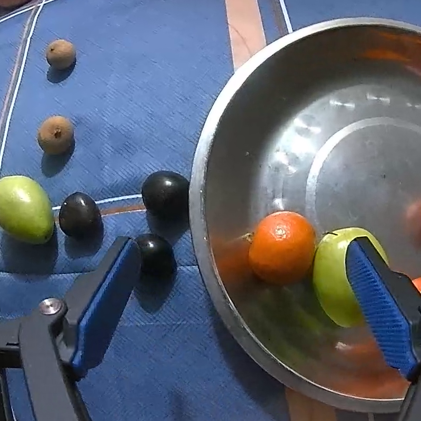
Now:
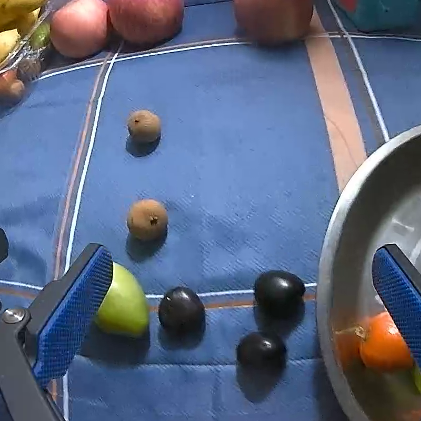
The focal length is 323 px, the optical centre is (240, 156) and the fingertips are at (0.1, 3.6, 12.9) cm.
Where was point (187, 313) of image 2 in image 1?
[83, 218]
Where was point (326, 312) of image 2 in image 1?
[198, 209]
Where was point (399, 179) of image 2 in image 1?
[297, 79]
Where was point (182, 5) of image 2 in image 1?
out of view
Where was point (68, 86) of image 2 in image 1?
[4, 32]
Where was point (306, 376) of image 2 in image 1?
[197, 285]
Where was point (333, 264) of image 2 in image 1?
[209, 160]
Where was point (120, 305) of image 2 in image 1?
[24, 212]
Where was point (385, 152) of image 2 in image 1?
[274, 49]
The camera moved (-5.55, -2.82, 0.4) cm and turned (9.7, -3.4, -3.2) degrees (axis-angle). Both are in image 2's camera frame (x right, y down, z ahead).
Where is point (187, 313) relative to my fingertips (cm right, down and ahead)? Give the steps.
Match in image 1: (83, 218)
Lens distortion: too large to triangulate
Depth ≈ 16.1 cm
Right of the camera ≈ -2.9 cm
Down from the camera ≈ 8.6 cm
From the fingertips = (right, down, depth) - fingertips = (-2.9, 8.6, 16.1) - (0.1, 3.6, 12.9) = (-3.0, 5.0, 3.2) cm
Between the fingers? no
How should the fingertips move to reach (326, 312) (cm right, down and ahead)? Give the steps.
Match in image 1: (198, 209)
Lens distortion: too large to triangulate
Depth ≈ 14.2 cm
Right of the camera ≈ 4.3 cm
Down from the camera ≈ 7.7 cm
From the fingertips = (right, down, depth) - fingertips = (4.3, 7.7, 14.2) - (0.1, 3.6, 12.9) = (4.2, 4.1, 1.3) cm
Between the fingers? no
